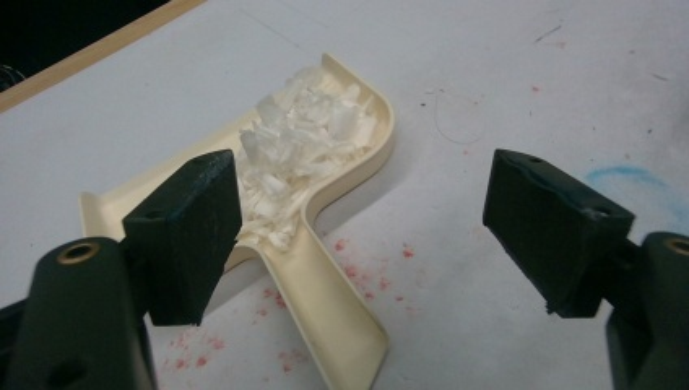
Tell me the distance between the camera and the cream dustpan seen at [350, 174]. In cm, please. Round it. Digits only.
17
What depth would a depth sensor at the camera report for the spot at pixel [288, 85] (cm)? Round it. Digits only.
22
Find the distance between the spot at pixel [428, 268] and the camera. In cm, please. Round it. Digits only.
16
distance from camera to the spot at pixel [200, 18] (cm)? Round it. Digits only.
34
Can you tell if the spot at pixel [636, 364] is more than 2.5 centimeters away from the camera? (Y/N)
Y.
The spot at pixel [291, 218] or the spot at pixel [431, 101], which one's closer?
spot at pixel [291, 218]
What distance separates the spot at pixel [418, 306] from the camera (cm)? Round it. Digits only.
15
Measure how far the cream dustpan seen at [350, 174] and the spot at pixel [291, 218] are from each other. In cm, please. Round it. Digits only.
4
